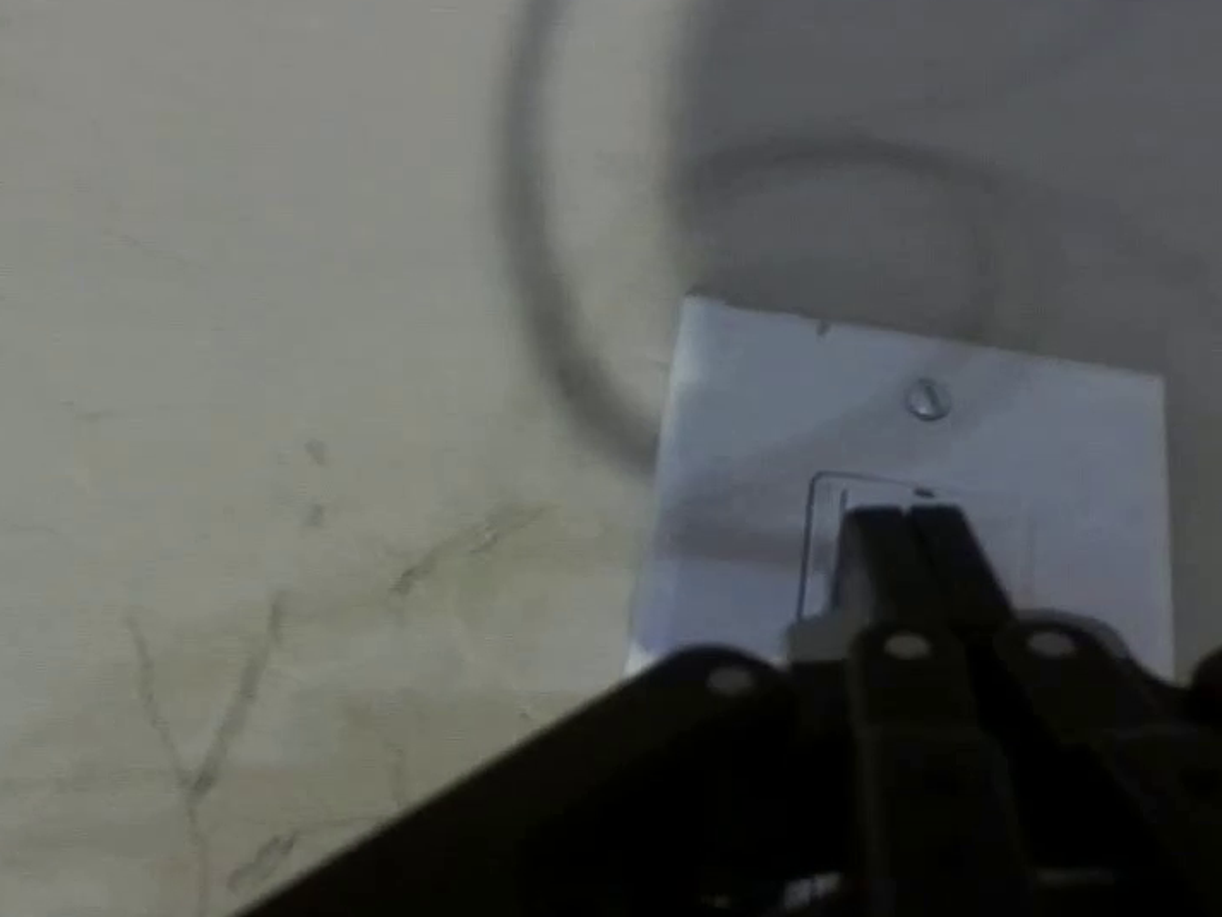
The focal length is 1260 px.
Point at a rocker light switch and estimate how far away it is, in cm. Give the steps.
Position in the image: (909, 455)
Edges: (655, 485), (1168, 485)
Span in pixels = 1168 - 655 = 513 px
Physical span ~ 8.2 cm
Distance = focal length * physical span / span in pixels = 1260 * 8.2 / 513 = 20.1 cm
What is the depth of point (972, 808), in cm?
9.5
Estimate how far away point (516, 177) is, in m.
0.206
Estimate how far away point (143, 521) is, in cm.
17.8
